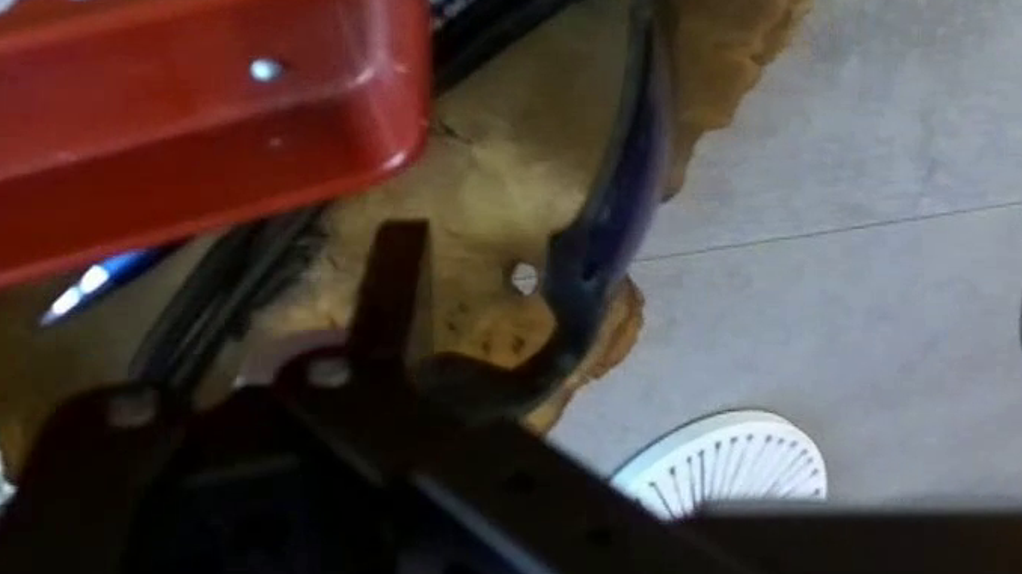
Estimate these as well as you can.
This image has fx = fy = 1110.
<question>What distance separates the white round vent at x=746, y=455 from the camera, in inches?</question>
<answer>around 12.9 in</answer>
